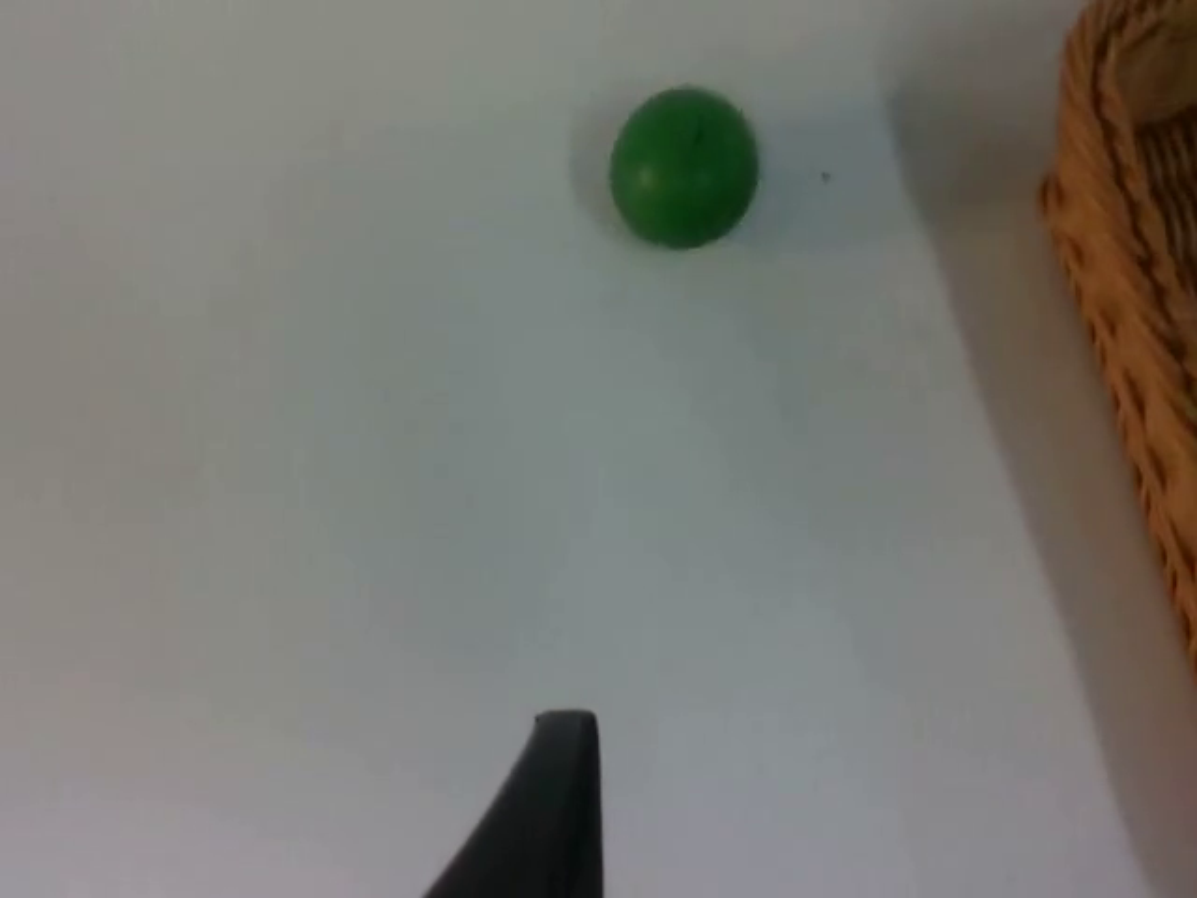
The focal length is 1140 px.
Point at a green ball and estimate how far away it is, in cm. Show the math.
Pixel: (683, 167)
Edge pixels: (683, 86), (683, 249)
Apparent span = 249 - 86 = 163 px
Real span ≈ 4.6 cm
Distance from the camera = focal length * real span / apparent span = 1140 * 4.6 / 163 = 32.2 cm
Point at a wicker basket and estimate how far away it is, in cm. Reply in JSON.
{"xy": [1123, 281], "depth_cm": 31.6}
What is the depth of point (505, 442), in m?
0.344
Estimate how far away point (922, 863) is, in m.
0.343
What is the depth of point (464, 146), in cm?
35.5
